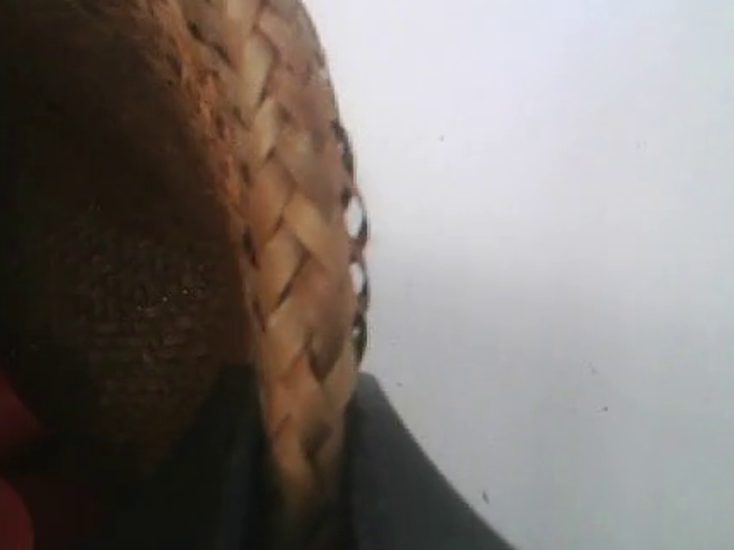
Point 456,36 appears at a camera distance of 46.8 centimetres.
The estimated distance from point 535,219 to point 610,205 is 4.5 centimetres.
The distance from the camera to point 661,386 is 43.8 centimetres.
In this image, the depth of point 326,35 is roughly 44.8 centimetres.
The estimated distance from point 326,35 to point 456,36 is 7.4 centimetres.
